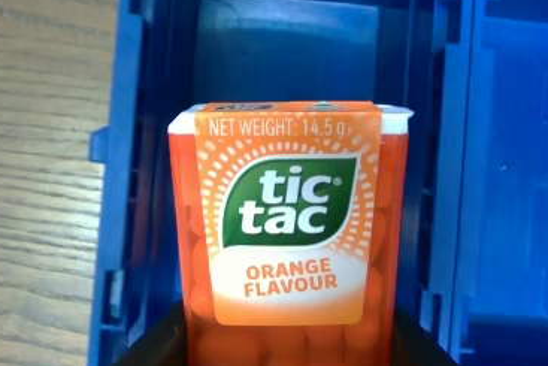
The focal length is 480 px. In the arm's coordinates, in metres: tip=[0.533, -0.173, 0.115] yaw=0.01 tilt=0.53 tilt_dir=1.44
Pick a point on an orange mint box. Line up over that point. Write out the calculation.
Orange mint box: at (290, 236)
Going straight down, the gripper lands at: (281, 333)
Error right in the image ≈ -0.001 m
Error up in the image ≈ 0.021 m
Image right, in the arm's axes = (cos(yaw), sin(yaw)) = (cos(0.01), sin(0.01)) = (1.000, 0.010)
Image up, in the arm's axes = (-sin(yaw), cos(yaw)) = (-0.010, 1.000)
Move = error right × image right + error up × image up = -0.001 × (1.000, 0.010) + 0.021 × (-0.010, 1.000) = (-0.001, 0.021) m
New position = tip + move = (0.533, -0.173) + (-0.001, 0.021) = (0.532, -0.152) m
Distance to move = √((-0.001)² + 0.021²) = 0.021 m
Already lined up (within 0.02 m)? 0.021 ≥ 0.02, so no
